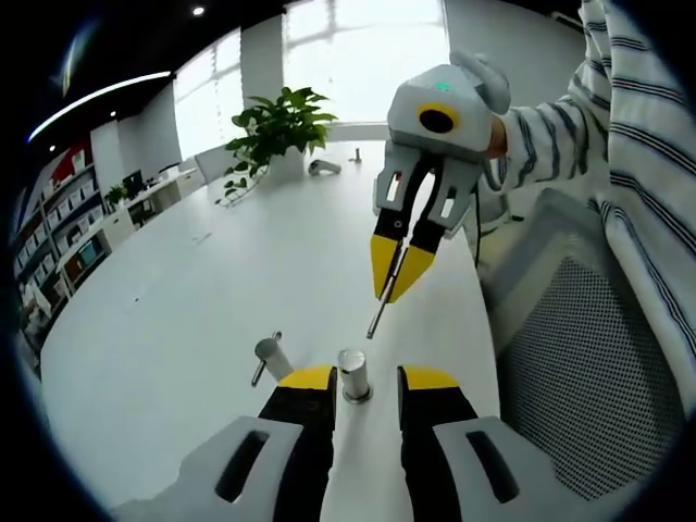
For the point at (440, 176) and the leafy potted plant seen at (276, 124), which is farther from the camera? the leafy potted plant seen at (276, 124)
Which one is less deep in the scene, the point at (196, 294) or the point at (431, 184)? the point at (196, 294)
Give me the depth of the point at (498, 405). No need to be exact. 16cm
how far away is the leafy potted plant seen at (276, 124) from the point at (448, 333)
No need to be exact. 78cm
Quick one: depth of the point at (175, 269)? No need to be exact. 35cm
